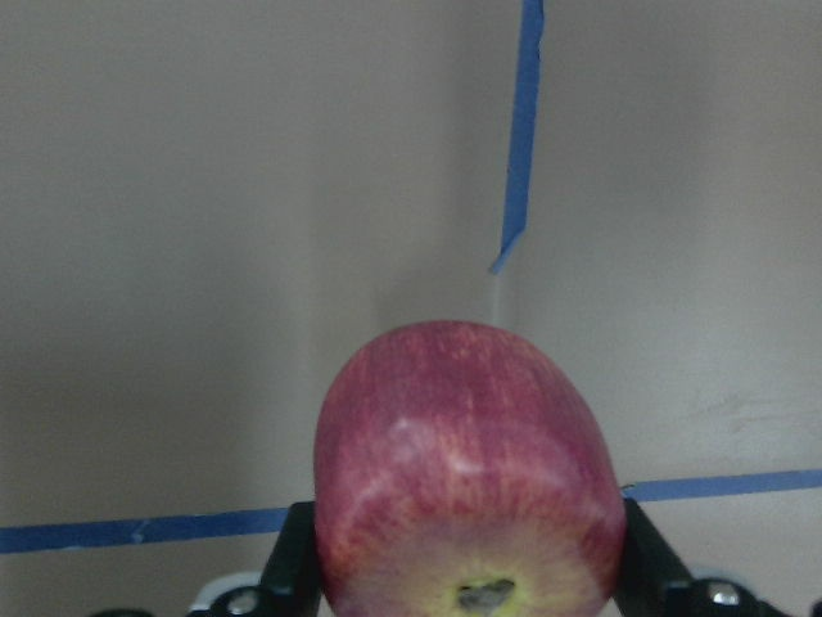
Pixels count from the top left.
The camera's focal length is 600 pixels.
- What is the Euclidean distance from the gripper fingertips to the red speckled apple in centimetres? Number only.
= 4.2
